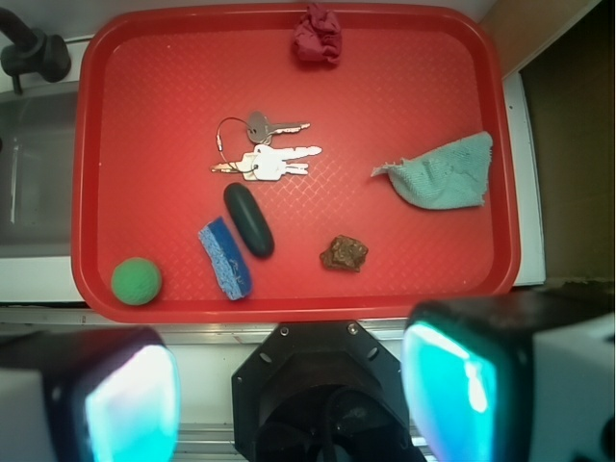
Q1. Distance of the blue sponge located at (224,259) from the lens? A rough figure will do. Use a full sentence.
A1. Measured from the camera, the blue sponge located at (224,259) is 287 millimetres away.

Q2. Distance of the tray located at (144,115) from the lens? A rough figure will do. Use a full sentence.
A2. Measured from the camera, the tray located at (144,115) is 317 millimetres away.

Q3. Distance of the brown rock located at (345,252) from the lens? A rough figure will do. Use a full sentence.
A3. Measured from the camera, the brown rock located at (345,252) is 295 millimetres away.

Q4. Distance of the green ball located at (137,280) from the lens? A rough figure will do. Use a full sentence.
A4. Measured from the camera, the green ball located at (137,280) is 278 millimetres away.

